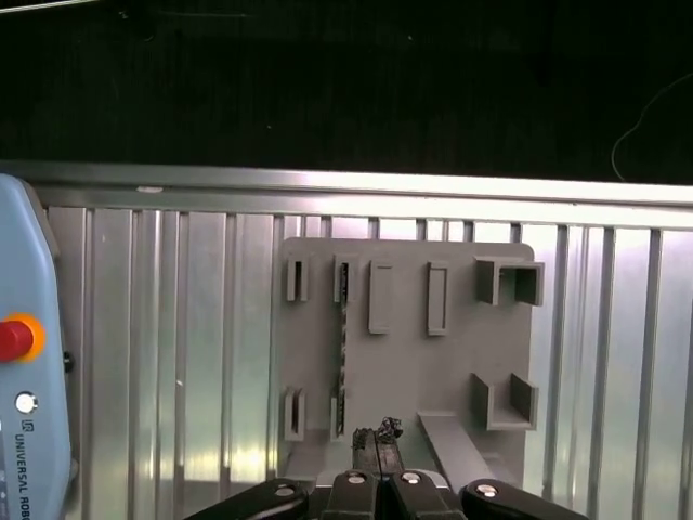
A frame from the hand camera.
The distance from the camera to the grey holder at 455,369 comes out to 356mm.
The ribbed table at 164,359 appears at a camera distance of 362mm.
The spot at pixel 402,485 lies at a distance from the grey holder at 455,369 of about 258mm.
The distance of the spot at pixel 105,476 from the ribbed table at 164,359 is about 116mm.
The z-distance from the camera to the spot at pixel 105,476 is 366mm.
In this photo, of the spot at pixel 484,433 and the spot at pixel 463,48, the more distant one is the spot at pixel 463,48.
Looking through the camera, the spot at pixel 430,364 is about 356mm away.
The 3D distance between the spot at pixel 484,433 and the spot at pixel 517,377 comes to 57mm.
